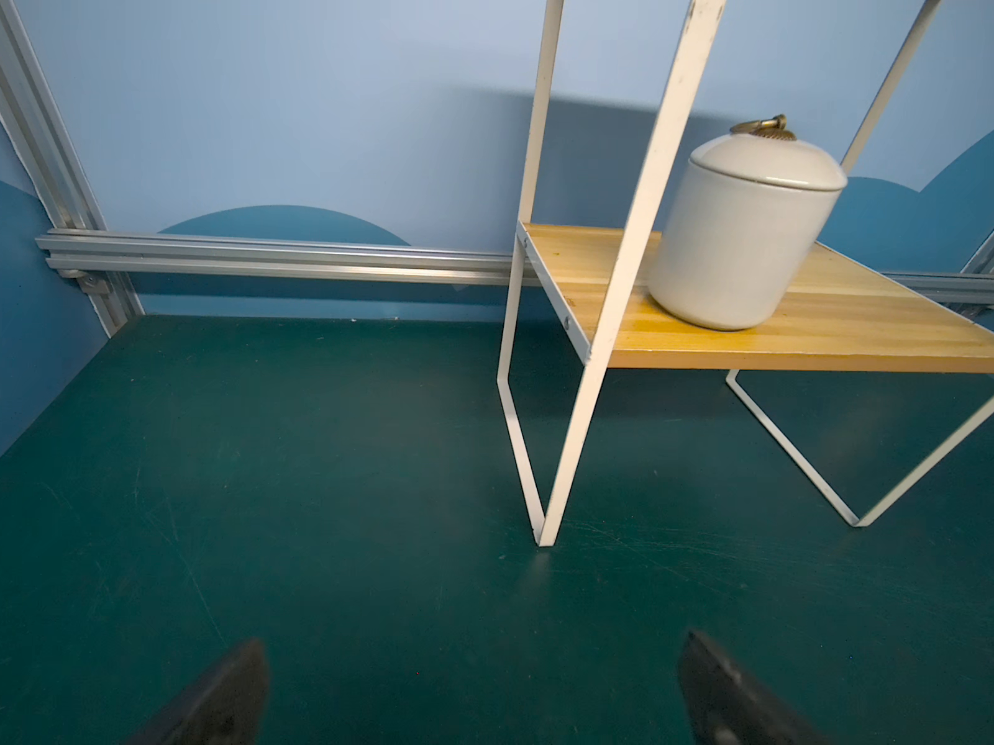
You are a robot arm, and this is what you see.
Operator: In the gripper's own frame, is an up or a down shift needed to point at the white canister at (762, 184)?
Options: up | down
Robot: up
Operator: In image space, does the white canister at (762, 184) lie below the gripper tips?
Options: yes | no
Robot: no
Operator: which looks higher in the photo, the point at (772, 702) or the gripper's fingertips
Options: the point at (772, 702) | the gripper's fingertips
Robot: the gripper's fingertips
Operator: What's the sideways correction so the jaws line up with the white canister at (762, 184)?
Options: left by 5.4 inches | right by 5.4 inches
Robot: right by 5.4 inches
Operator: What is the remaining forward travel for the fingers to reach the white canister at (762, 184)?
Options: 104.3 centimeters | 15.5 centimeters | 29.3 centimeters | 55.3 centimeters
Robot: 15.5 centimeters
